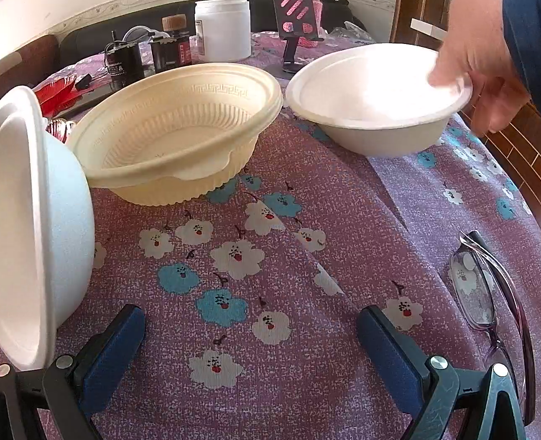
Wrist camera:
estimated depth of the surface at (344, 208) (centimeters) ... 16.7
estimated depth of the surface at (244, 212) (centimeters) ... 16.6
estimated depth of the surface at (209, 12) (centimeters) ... 29.8
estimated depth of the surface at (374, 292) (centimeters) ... 13.5
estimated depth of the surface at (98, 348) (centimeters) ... 6.8
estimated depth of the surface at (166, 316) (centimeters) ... 12.0
